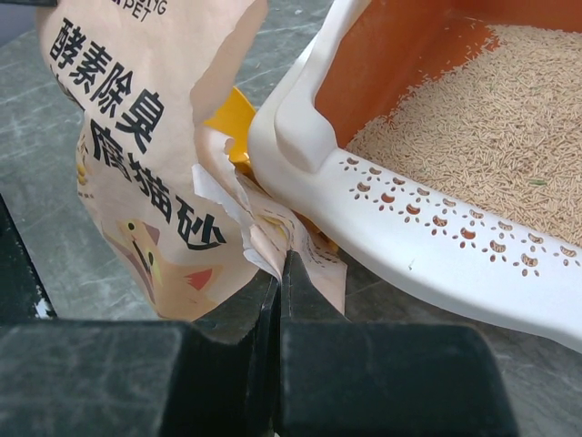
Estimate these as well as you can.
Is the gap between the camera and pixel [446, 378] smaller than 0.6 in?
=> Nope.
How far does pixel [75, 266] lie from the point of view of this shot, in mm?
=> Maybe 352 mm.
